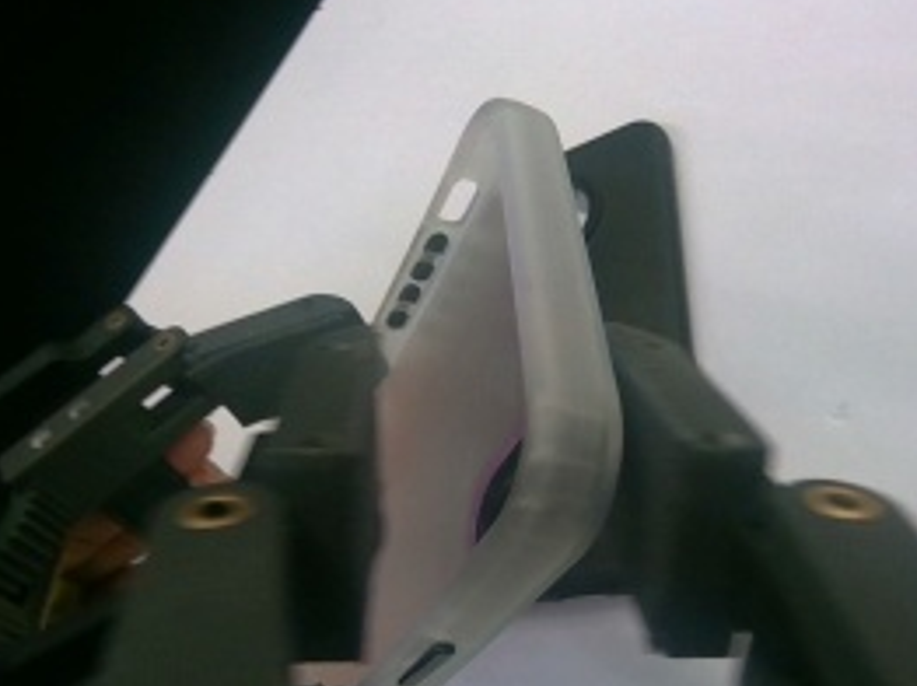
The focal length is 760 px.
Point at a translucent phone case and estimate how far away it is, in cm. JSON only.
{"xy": [498, 386], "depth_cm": 10.6}
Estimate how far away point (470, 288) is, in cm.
12.6
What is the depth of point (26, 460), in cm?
15.6
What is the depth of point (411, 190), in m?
0.346
